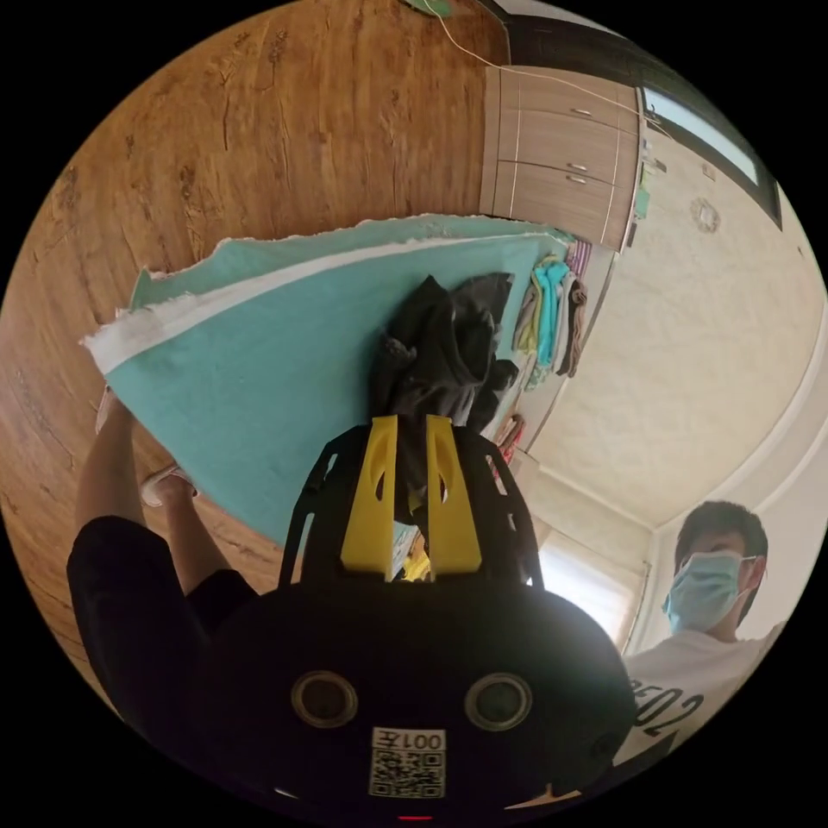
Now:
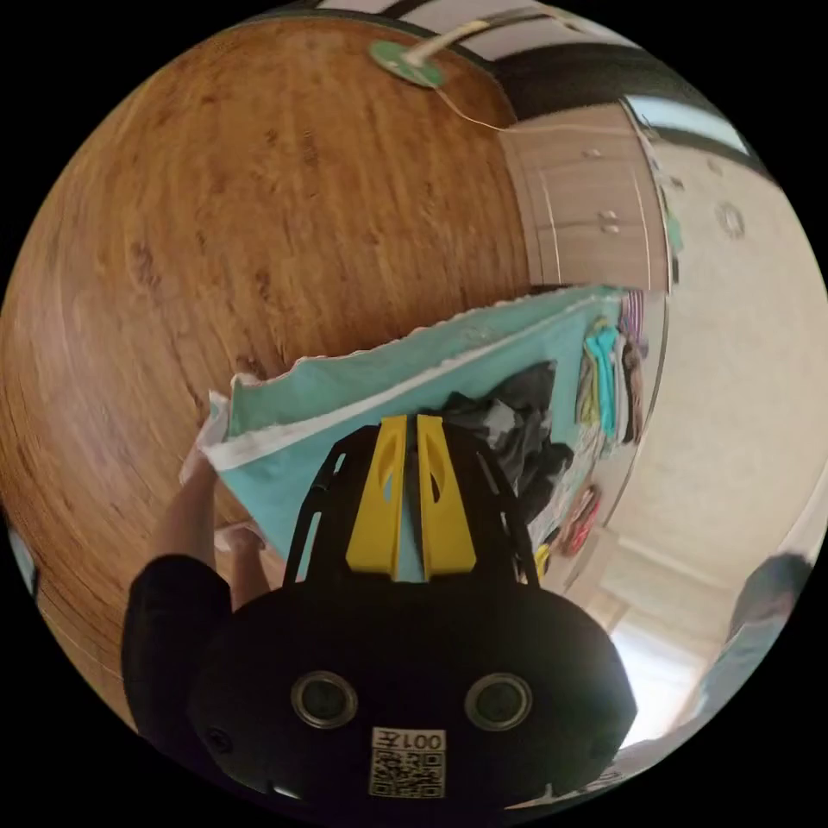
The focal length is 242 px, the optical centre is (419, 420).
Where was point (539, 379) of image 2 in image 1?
[498, 289]
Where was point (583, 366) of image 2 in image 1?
[528, 295]
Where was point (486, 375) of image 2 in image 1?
[449, 268]
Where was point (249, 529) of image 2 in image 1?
[176, 475]
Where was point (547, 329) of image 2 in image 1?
[507, 243]
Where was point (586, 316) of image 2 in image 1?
[539, 247]
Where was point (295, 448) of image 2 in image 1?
[212, 323]
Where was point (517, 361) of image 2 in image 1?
[478, 264]
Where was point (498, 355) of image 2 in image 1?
[462, 251]
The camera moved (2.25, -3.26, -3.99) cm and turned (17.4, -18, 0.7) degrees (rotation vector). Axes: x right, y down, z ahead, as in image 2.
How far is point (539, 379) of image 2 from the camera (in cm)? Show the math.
Match in image 1: (498, 289)
Lens distortion: too large to triangulate
Depth ≈ 34.2 cm
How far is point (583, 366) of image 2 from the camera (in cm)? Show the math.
Match in image 1: (528, 295)
Lens distortion: too large to triangulate
Depth ≈ 62.2 cm
